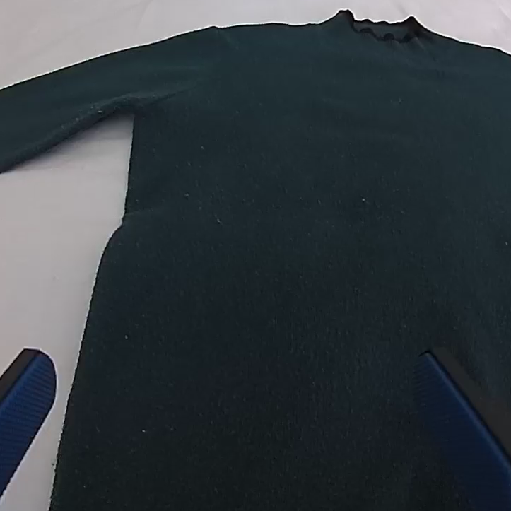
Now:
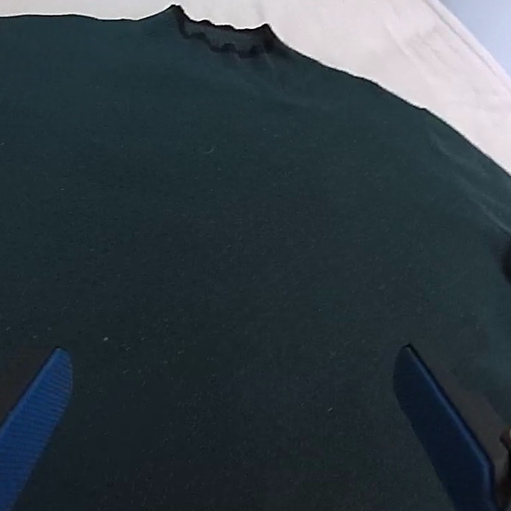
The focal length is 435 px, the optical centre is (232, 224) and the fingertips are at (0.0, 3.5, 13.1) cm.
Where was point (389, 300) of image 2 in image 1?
out of view
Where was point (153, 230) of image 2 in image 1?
[373, 148]
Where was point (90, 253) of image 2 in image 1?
[339, 161]
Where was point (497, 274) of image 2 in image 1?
out of view
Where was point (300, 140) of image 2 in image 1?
[455, 92]
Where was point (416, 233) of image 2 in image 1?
out of view
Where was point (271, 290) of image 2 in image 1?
[455, 178]
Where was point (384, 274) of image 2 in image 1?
out of view
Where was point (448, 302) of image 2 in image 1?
out of view
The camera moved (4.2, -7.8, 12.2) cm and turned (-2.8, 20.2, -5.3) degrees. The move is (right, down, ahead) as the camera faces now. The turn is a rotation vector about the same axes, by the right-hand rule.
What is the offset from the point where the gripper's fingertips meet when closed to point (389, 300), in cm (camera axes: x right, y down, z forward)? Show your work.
Match in image 1: out of view, so can't triangulate
Depth ≈ 24.0 cm
Right of the camera ≈ 9.1 cm
Down from the camera ≈ 4.4 cm
From the fingertips = (right, down, depth) - fingertips = (9.1, 4.4, 24.0) - (0.0, 3.5, 13.1) = (9.1, 0.9, 10.9) cm
Between the fingers? no
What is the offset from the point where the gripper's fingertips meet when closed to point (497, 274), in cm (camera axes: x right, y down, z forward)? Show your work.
Match in image 1: out of view, so can't triangulate
Depth ≈ 28.7 cm
Right of the camera ≈ 20.2 cm
Down from the camera ≈ 3.8 cm
From the fingertips = (right, down, depth) - fingertips = (20.2, 3.8, 28.7) - (0.0, 3.5, 13.1) = (20.2, 0.3, 15.6) cm
Between the fingers? no
